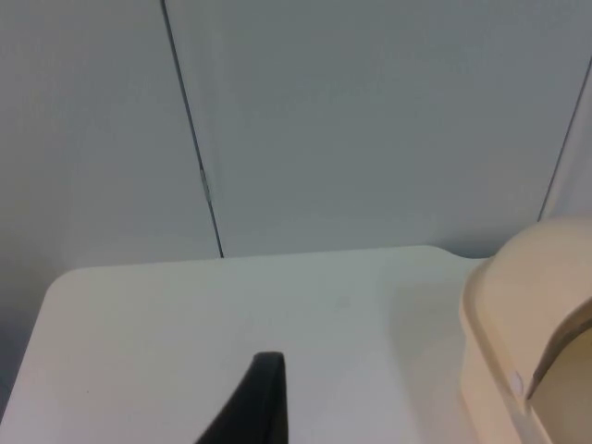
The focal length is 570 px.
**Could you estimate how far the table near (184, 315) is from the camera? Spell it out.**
Six hundred sixty-four millimetres

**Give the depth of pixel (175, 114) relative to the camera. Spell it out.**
Five hundred sixty-six millimetres

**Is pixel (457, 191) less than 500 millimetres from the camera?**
No

